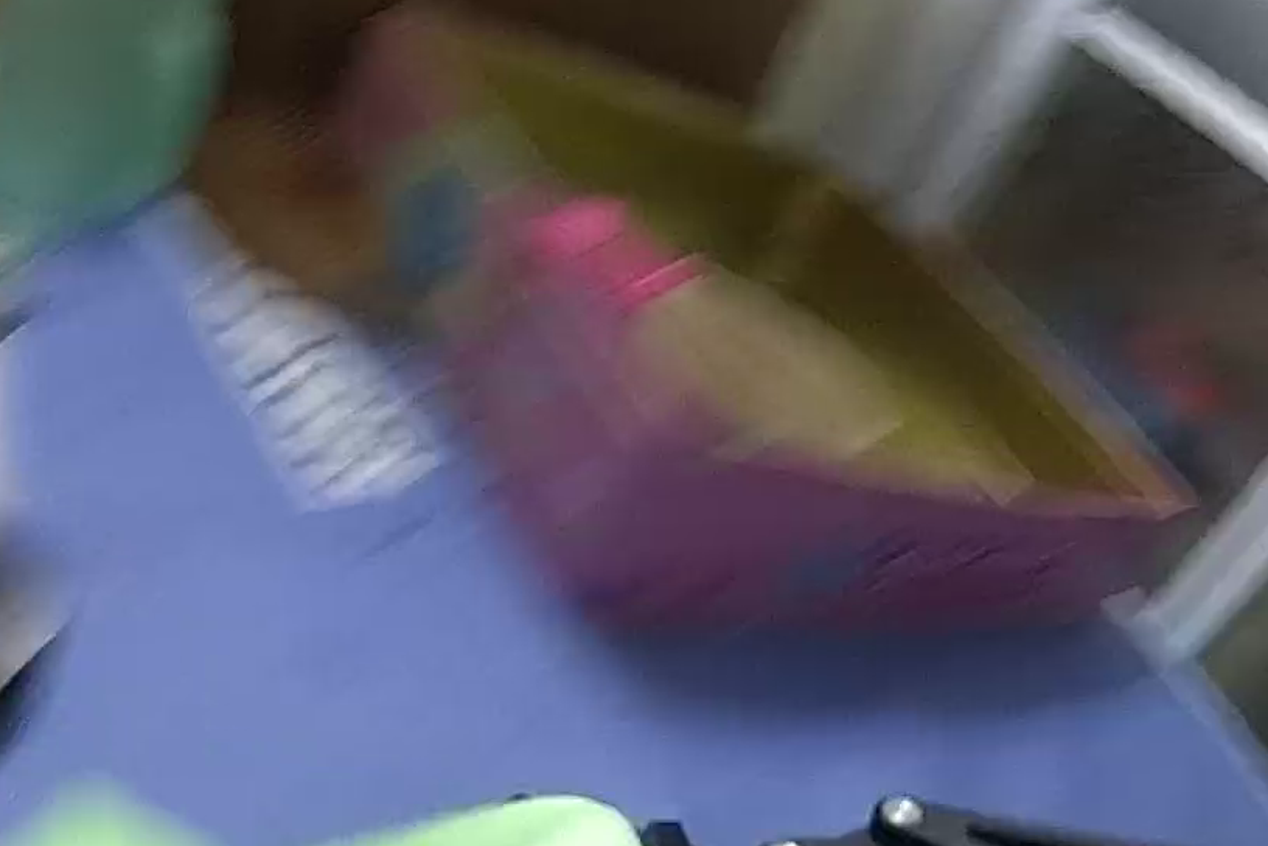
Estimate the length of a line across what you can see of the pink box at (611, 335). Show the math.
Actual size ≈ 32.8 cm
Endpoints: (359, 172), (1058, 623)
Apparent size = √((1058 − 359)² + (623 − 172)²) = 832 px
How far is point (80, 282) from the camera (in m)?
0.32
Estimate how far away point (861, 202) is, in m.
0.61
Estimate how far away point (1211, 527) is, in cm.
63.6
